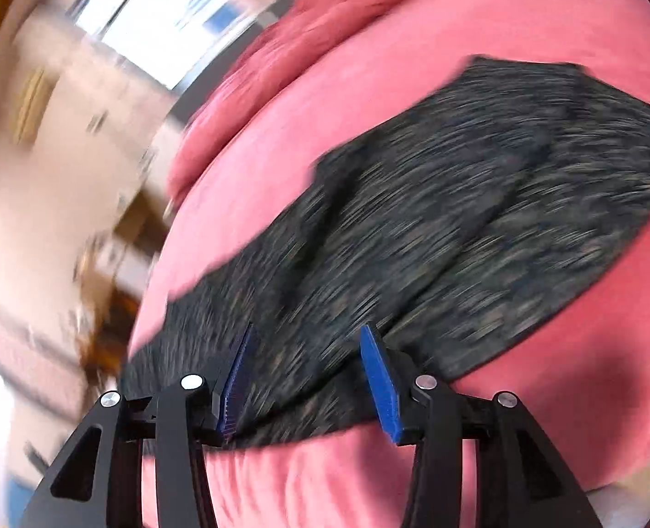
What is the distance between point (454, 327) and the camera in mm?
128

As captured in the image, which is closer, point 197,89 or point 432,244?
point 432,244

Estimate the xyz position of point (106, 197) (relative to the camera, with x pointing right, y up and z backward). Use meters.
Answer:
(-1.907, 0.586, -1.896)

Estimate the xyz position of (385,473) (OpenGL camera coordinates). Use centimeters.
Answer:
(3.1, -10.1, -10.7)

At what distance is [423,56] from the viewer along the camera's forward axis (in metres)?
0.30

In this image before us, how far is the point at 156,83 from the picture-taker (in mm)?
1387

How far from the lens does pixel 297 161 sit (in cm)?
37.5

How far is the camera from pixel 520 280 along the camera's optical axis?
0.11 m

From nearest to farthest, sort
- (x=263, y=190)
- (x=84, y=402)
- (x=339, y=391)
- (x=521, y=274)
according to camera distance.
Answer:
(x=521, y=274) < (x=339, y=391) < (x=263, y=190) < (x=84, y=402)

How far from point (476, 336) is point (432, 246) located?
0.196ft

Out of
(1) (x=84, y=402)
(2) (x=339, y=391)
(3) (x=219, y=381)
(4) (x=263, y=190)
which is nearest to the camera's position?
(3) (x=219, y=381)

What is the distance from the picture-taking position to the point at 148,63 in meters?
1.33

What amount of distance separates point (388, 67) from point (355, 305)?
38.7 centimetres

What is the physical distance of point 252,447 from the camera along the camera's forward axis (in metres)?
0.17

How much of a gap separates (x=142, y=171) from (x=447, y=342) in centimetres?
231.4

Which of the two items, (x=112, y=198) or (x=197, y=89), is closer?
(x=197, y=89)

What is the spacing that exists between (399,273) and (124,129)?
2.30 metres

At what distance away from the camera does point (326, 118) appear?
0.40m

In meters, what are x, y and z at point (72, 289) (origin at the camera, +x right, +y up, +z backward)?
(-1.799, -0.189, -1.425)

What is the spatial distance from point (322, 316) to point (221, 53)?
188.4 centimetres

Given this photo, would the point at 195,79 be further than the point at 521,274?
Yes

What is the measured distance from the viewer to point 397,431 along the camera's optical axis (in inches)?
2.50

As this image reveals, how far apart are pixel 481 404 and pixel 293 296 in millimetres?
163
